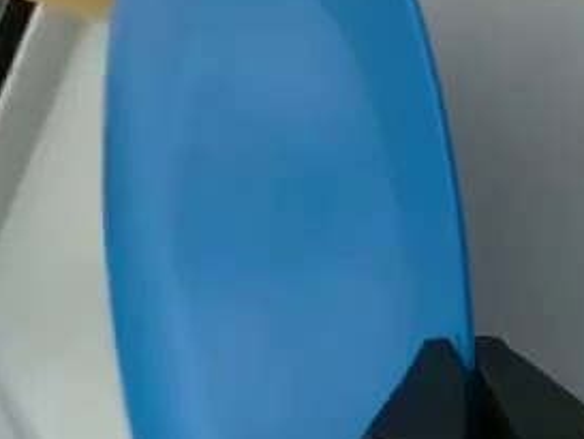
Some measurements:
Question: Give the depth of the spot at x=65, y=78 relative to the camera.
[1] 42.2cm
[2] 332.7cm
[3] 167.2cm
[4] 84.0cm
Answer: 1

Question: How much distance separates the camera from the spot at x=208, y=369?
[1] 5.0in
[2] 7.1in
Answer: 2

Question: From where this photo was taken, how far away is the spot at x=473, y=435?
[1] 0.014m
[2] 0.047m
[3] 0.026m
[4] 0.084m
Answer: 4

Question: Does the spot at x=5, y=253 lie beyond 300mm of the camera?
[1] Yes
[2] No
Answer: 1

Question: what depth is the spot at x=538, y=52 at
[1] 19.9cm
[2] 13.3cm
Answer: 1

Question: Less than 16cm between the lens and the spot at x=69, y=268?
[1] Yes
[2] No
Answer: 2

